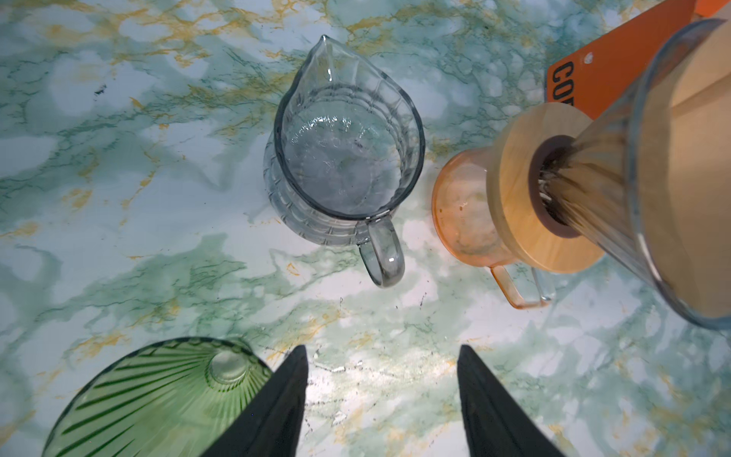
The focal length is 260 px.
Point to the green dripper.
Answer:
(158, 395)

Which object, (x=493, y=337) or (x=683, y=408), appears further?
(x=683, y=408)

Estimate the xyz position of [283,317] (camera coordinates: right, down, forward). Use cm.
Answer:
(-7.8, 7.9, 20.3)

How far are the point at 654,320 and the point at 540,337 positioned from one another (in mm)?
178

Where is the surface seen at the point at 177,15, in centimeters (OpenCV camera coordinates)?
(-15.6, -13.9, 19.4)

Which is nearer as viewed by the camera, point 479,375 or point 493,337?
point 479,375

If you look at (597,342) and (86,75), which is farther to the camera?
(597,342)

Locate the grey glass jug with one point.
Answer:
(343, 158)

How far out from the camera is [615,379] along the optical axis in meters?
0.29

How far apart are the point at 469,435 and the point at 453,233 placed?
0.512 feet

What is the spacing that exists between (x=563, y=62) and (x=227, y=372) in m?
0.41

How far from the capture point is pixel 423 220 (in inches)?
9.48

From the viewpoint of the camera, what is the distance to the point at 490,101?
0.881 ft

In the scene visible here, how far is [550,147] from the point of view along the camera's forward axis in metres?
0.16

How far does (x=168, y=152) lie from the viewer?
0.19 meters

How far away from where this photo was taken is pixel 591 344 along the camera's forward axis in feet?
0.94

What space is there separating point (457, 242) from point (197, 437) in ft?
0.79

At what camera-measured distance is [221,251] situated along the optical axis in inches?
7.64

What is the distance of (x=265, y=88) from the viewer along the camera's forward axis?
209mm
